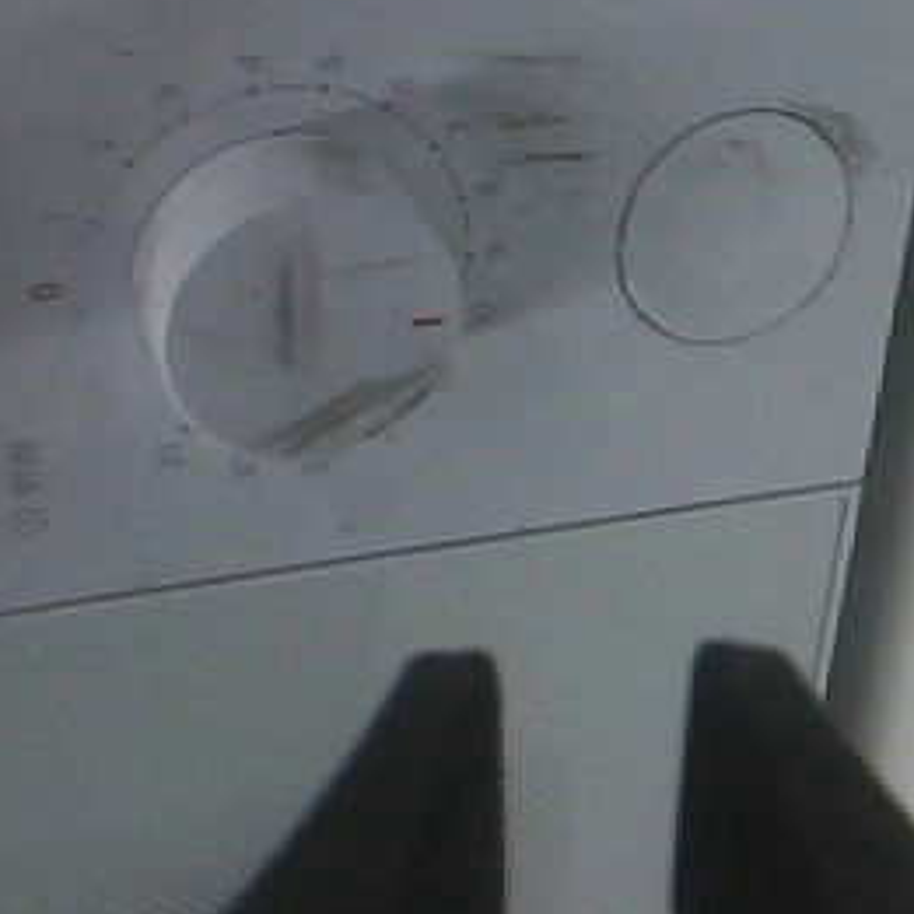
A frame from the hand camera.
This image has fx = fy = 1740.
Edge to edge, the knob at (295, 278) spans 3.6 centimetres.
The distance from the camera to the knob at (295, 278) is 20.3 centimetres.
